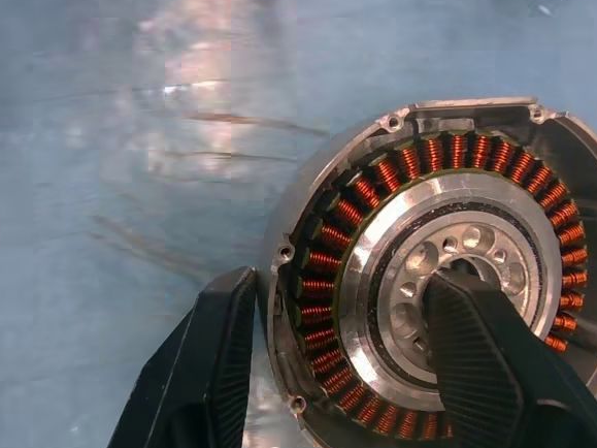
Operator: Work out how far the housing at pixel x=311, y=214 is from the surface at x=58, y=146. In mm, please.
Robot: ~78 millimeters
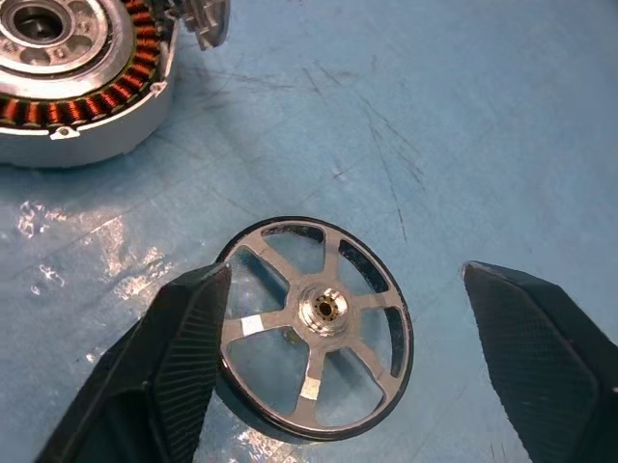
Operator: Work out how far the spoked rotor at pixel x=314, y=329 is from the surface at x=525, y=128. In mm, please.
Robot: ~241 millimeters
